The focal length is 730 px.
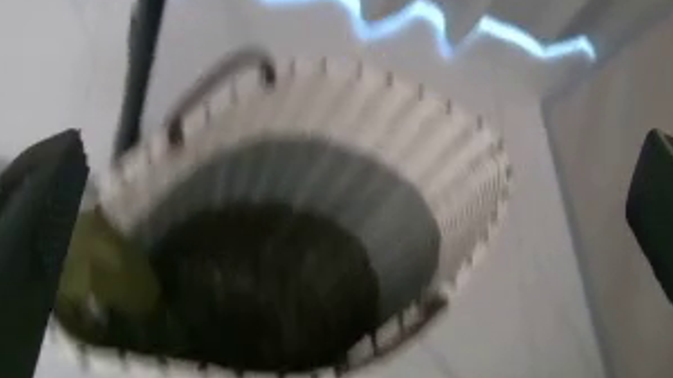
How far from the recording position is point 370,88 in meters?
0.847

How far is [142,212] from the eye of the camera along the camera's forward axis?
0.803 meters

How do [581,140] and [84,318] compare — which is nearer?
[84,318]

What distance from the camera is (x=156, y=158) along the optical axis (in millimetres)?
706

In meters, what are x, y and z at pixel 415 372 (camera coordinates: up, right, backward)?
(-0.295, 0.124, -1.190)

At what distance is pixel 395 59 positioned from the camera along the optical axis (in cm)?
150.3

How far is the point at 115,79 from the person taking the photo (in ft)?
4.105

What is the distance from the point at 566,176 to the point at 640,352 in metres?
0.386

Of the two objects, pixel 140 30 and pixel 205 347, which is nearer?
pixel 140 30

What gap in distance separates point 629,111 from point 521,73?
0.285 metres

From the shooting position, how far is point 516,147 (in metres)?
1.517

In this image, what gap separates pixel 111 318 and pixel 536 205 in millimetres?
996

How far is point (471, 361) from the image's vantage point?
4.060ft

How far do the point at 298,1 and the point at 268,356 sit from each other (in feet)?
2.420

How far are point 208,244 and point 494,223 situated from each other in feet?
1.526

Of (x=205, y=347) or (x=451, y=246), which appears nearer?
(x=451, y=246)

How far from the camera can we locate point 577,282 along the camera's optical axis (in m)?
1.415

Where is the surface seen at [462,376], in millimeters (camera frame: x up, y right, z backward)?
(-309, 204, -1219)

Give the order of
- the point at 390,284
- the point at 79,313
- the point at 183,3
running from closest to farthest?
the point at 79,313, the point at 390,284, the point at 183,3

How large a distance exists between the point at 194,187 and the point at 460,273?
34.8cm

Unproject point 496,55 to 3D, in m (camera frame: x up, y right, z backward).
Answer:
(0.297, 0.346, -1.612)

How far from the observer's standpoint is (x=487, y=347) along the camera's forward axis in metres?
1.261

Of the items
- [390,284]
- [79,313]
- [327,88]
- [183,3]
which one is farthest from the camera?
[183,3]
